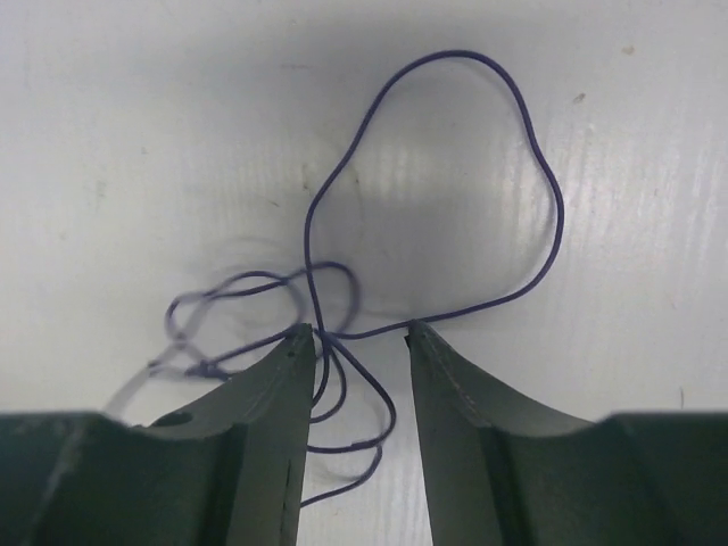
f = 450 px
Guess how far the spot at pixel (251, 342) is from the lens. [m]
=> 0.166 m
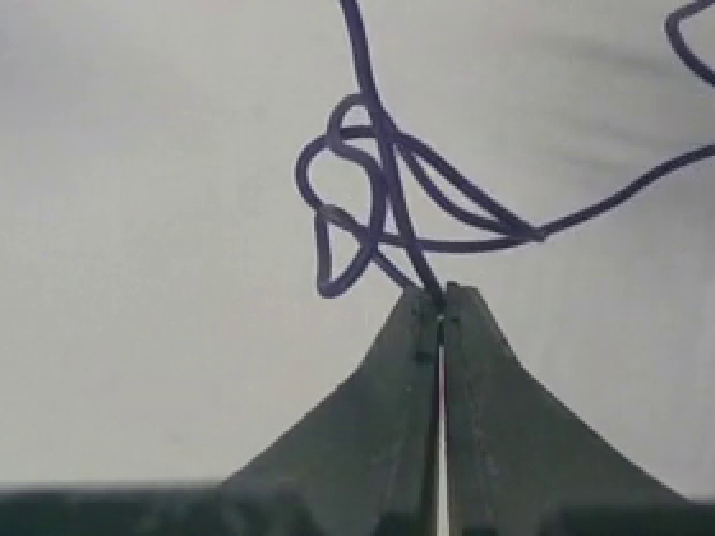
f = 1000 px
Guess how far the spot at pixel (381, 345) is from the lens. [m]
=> 0.119 m
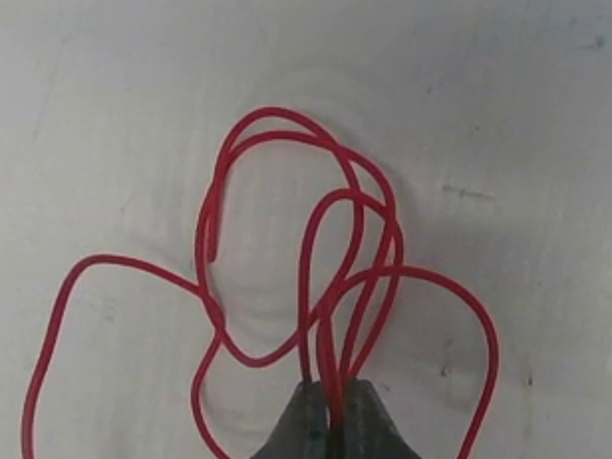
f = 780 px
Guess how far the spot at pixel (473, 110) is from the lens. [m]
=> 0.155 m
